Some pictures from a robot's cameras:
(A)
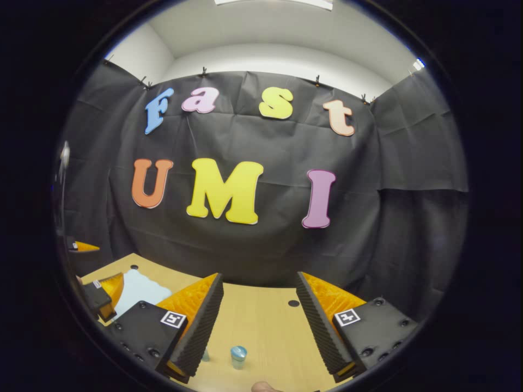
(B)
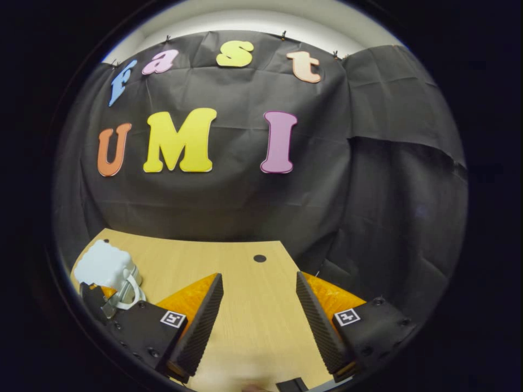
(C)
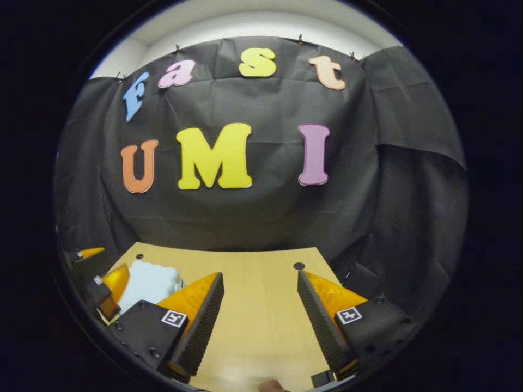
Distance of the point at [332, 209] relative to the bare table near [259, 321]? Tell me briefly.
Just about 0.674 metres.

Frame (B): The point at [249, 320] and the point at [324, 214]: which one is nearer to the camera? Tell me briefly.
It looks like the point at [249, 320] is nearer.

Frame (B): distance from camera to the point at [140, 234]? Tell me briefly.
About 0.707 metres from the camera.

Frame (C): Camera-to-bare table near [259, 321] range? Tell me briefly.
0.392 metres or so.

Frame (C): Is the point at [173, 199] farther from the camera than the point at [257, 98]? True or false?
true

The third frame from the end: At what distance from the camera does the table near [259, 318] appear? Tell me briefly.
Somewhere near 0.483 metres.

